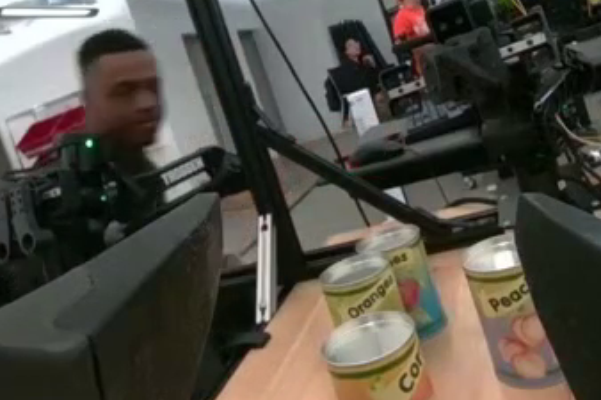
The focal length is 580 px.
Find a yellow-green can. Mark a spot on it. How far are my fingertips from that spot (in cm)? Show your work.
Where the fingertips would meet: pixel (379, 213), depth ~ 10.9 cm
Yellow-green can: pixel (356, 281), depth ~ 49.6 cm
Ahead = object depth - fingertip depth = 49.6 - 10.9 = 38.7 cm
Right of the fingertips ~ 1.8 cm
Down from the fingertips ~ 12.5 cm
Distance = sqrt(ahead**2 + right**2 + down**2) = sqrt(38.7**2 + 1.8**2 + 12.5**2) = 40.7 cm
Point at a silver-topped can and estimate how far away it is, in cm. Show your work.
Pixel: (395, 242)
Opposite edges: (382, 232), (445, 318)
Size in pixels = sqrt((445 - 382)**2 + (318 - 232)**2) = 107 px
Real size ~ 10.4 cm
Distance from the camera = focal length * real size / size in pixels = 580 * 10.4 / 107 = 56.4 cm
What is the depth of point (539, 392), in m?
0.428
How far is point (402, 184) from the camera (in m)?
1.145
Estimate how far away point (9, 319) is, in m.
0.060
